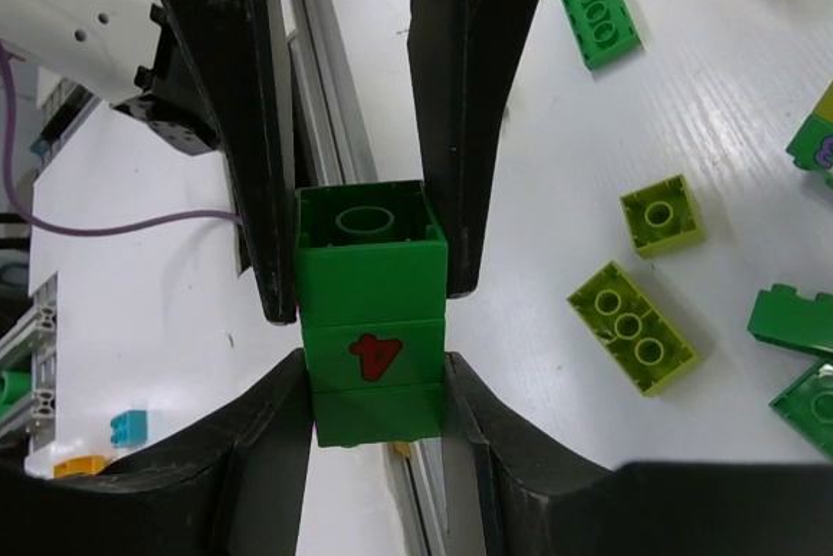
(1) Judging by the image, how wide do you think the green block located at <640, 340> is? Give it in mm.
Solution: About 31 mm.
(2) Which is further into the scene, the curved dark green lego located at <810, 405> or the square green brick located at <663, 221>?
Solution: That would be the square green brick.
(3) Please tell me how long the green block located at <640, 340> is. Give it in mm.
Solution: Maybe 65 mm.
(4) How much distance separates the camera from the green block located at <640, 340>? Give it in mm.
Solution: 280 mm.
